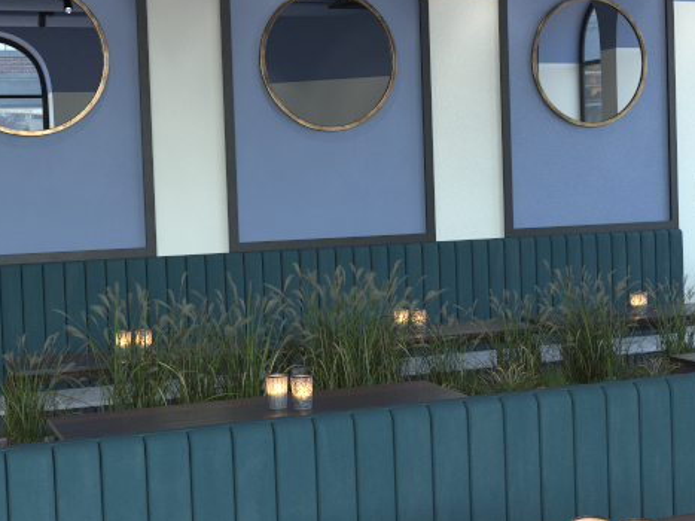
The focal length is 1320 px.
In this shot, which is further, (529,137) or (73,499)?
(529,137)

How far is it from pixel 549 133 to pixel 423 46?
40.5 inches

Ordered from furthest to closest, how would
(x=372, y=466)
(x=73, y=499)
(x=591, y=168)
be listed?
(x=591, y=168)
(x=372, y=466)
(x=73, y=499)

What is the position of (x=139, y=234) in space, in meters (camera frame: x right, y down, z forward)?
(-1.17, -0.15, 7.60)

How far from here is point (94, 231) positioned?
24.7 ft

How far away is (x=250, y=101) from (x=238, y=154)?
31 cm

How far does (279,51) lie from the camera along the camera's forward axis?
7.80m

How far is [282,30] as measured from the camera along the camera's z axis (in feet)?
25.6

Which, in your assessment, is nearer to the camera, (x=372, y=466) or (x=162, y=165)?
(x=372, y=466)

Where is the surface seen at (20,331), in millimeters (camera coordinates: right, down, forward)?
(-1761, 380, 7341)

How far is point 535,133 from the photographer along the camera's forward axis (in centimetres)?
838

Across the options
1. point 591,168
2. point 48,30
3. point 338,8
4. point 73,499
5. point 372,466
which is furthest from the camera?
point 591,168

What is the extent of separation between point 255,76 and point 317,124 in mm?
464

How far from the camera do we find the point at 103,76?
7462 mm

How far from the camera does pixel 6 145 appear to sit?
289 inches

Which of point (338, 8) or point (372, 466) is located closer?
point (372, 466)

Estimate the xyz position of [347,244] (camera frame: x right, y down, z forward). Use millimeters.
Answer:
(4, -95, 7983)

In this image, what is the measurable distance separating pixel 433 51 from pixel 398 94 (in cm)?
36

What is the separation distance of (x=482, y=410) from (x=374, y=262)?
436 cm

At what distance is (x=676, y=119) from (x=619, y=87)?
48 centimetres

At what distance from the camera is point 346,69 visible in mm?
7933

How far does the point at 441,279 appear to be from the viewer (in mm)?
8134

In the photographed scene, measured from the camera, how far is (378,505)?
3560 mm
